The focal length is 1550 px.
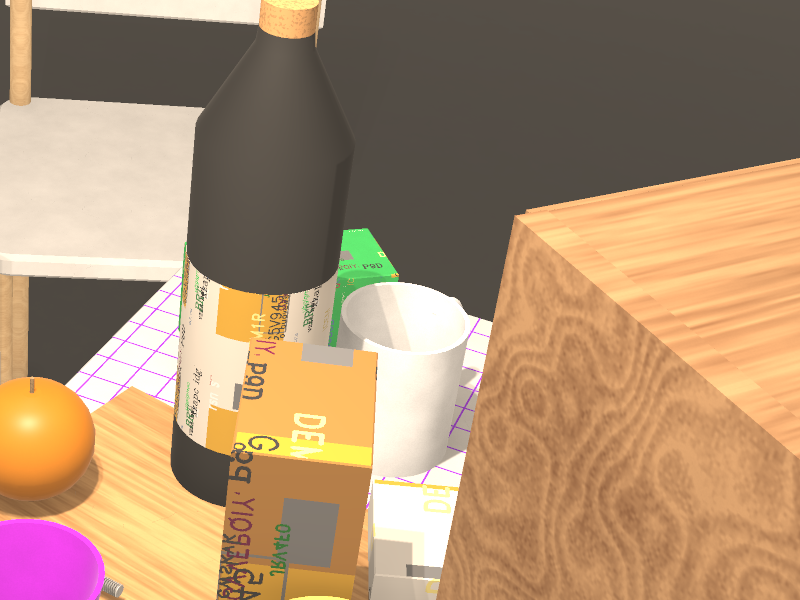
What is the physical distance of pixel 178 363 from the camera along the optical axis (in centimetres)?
92.1

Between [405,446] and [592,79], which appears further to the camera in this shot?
[592,79]

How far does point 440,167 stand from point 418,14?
789mm

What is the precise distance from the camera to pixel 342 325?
958mm

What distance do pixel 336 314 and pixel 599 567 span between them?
0.406 metres

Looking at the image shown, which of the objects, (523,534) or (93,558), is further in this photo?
(93,558)

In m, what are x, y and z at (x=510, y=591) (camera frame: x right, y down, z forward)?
(0.054, 0.141, 0.751)

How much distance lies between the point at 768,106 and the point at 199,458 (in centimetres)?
290.2

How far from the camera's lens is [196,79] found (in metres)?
3.304

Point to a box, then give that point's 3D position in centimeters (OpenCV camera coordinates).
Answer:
[407, 538], at (0.4, 13.8, 89.6)

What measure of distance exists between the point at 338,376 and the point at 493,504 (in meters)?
0.099

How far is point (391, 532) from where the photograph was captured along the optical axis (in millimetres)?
899

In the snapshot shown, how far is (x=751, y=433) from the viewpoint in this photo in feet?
1.920

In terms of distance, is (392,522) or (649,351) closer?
(649,351)

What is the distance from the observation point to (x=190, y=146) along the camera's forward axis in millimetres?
2068

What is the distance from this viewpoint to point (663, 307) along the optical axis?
642 mm

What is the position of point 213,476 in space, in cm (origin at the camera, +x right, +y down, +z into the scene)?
(-11.1, 10.5, 92.7)

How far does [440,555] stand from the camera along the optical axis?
888mm
